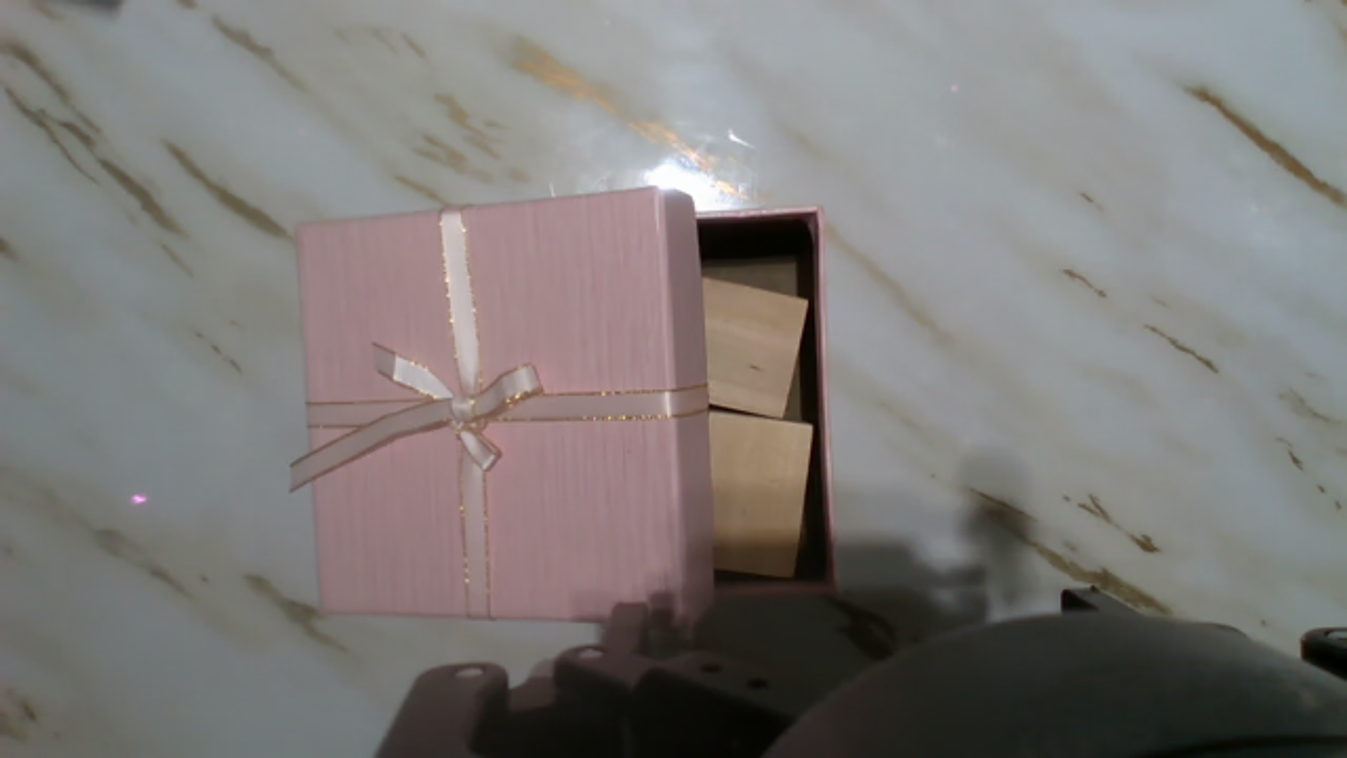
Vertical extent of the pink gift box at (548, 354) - 106 mm.
